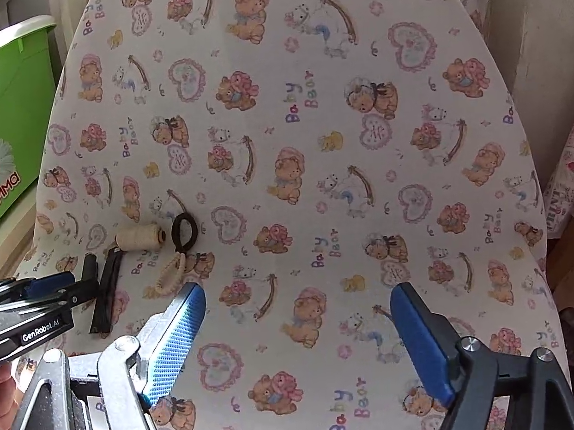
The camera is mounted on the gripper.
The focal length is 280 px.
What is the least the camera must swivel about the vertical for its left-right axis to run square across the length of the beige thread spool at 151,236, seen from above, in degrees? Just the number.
89

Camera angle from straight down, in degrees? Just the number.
48

